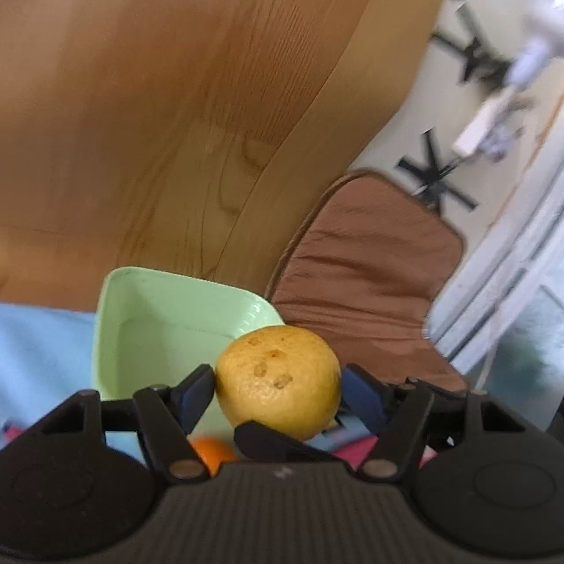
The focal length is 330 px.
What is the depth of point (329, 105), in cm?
26.0
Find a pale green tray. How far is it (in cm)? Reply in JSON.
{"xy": [161, 325], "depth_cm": 31.0}
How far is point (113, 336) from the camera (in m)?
0.245
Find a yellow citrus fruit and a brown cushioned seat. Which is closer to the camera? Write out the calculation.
Yellow citrus fruit: pixel (300, 384), depth ≈ 12.9 cm
Brown cushioned seat: pixel (361, 273), depth ≈ 43.9 cm
Compare the depths: 12.9 < 43.9
Answer: yellow citrus fruit
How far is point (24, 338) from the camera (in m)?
0.209
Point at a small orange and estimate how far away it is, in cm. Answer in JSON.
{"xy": [212, 451], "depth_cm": 18.8}
